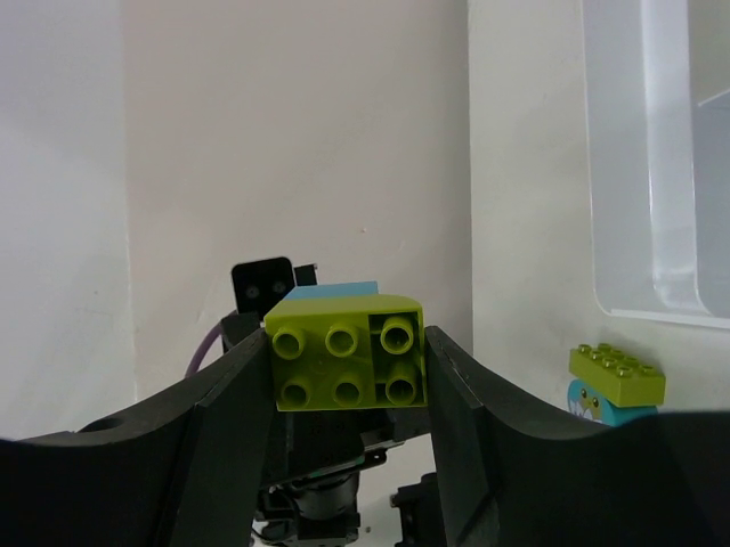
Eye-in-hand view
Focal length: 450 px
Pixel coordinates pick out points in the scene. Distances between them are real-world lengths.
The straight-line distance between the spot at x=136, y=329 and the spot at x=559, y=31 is 720 millimeters.
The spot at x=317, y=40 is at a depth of 736 millimeters.
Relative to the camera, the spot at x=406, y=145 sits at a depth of 761 millimeters.
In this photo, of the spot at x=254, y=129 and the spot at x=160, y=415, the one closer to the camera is the spot at x=160, y=415.
